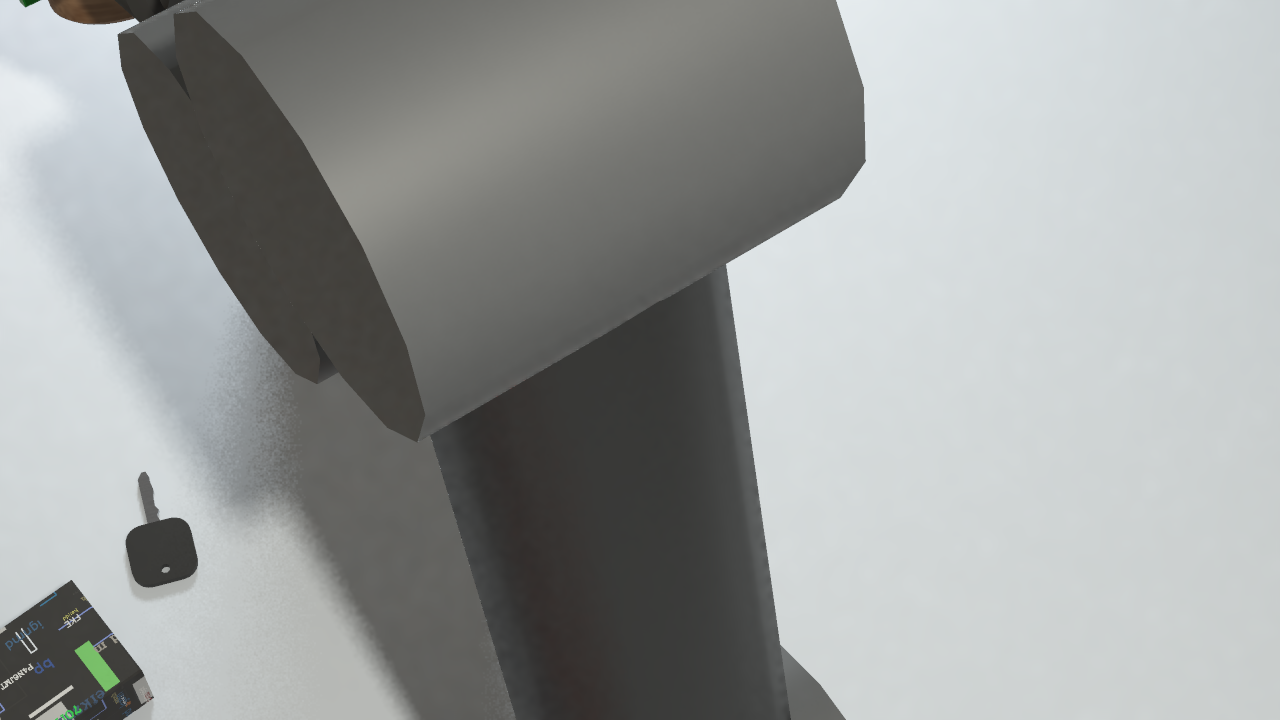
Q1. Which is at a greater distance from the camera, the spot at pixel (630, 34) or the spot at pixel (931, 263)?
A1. spot at pixel (931, 263)

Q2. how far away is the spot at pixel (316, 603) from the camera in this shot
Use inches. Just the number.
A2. 39.8

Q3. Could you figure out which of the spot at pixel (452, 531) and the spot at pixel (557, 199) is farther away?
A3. spot at pixel (452, 531)

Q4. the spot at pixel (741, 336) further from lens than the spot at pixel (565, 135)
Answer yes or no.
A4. Yes

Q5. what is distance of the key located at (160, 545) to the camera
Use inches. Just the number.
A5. 40.0

